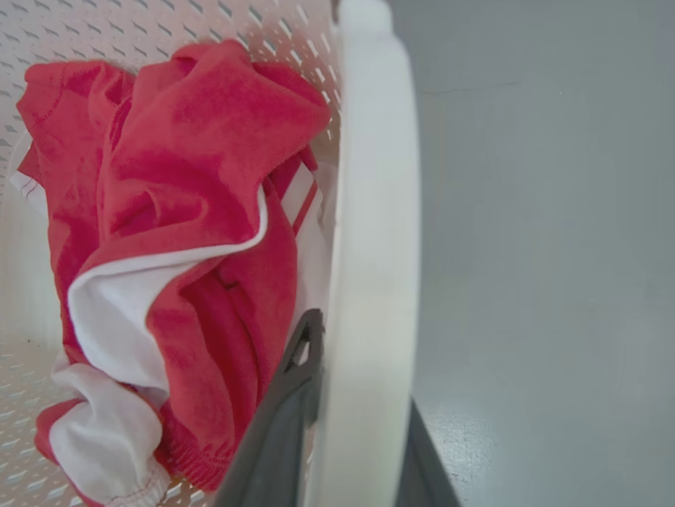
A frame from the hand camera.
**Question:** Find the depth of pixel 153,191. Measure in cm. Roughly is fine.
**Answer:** 10

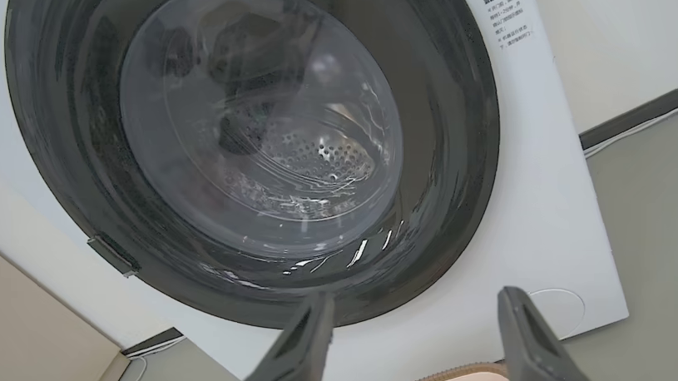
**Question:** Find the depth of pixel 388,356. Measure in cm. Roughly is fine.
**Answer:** 61

